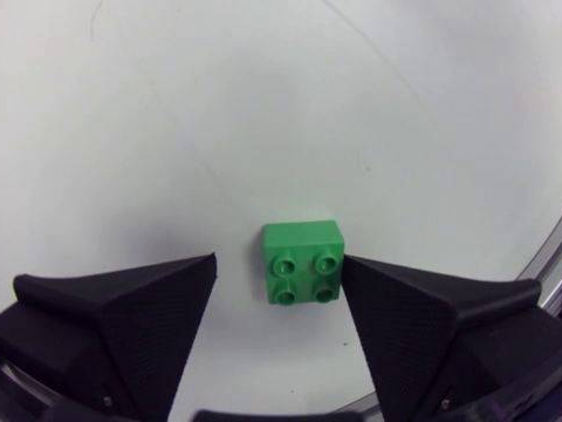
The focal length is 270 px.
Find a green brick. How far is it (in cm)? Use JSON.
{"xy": [303, 263], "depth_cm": 9.8}
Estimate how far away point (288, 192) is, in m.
0.113
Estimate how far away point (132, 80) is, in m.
0.094
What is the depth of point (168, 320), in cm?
6.7
